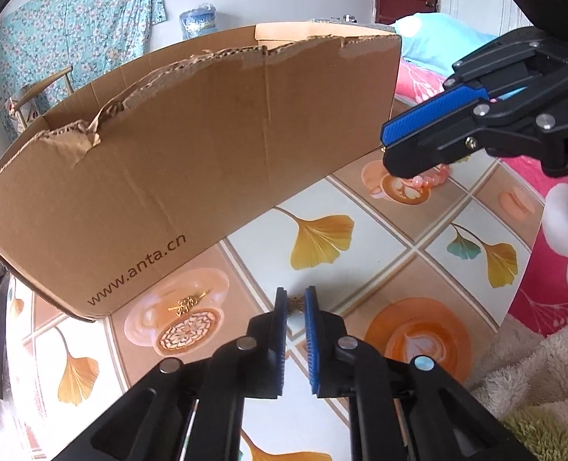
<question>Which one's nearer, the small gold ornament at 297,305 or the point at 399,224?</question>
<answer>Closer: the small gold ornament at 297,305</answer>
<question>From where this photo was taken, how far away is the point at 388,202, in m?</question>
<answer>The depth is 0.169 metres.</answer>
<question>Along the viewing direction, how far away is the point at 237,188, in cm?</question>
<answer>Roughly 13.8 centimetres.</answer>
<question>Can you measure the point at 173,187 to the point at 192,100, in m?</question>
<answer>~0.042 metres</answer>
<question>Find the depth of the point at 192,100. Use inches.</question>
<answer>I'd estimate 3.4 inches.</answer>
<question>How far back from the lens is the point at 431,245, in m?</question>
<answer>0.142 metres or so.</answer>
